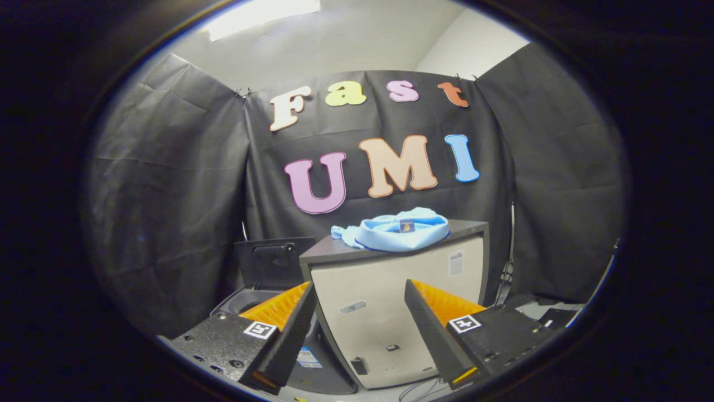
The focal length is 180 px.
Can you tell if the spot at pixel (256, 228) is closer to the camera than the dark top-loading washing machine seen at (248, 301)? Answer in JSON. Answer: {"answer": false}
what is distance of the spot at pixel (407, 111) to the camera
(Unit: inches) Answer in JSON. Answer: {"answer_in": 33.0}
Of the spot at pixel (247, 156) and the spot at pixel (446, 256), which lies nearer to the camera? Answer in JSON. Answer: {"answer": "spot at pixel (446, 256)"}
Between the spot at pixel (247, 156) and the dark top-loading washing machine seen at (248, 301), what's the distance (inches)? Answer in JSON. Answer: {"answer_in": 33.1}
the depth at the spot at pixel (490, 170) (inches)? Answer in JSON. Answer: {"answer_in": 33.1}
